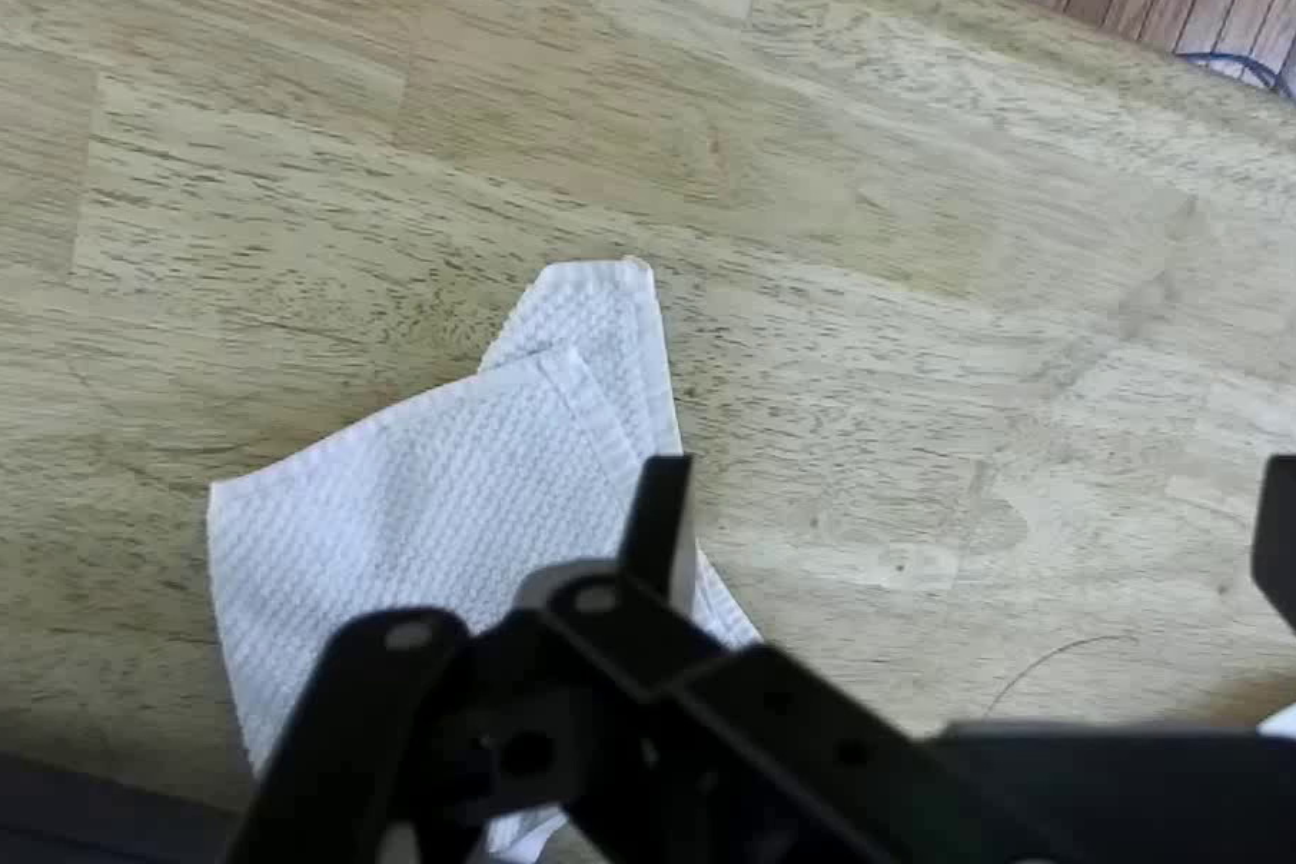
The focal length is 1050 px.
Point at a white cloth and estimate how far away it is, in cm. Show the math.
Pixel: (467, 489)
Edges: (222, 643), (665, 356)
Apparent size = √((665 - 222)² + (643 - 356)²) = 528 px
Real size ≈ 17.7 cm
Distance = focal length × real size / apparent size = 1050 × 17.7 / 528 = 35.2 cm
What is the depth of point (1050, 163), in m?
0.395
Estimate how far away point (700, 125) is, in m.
0.358
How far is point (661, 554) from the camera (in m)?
0.129
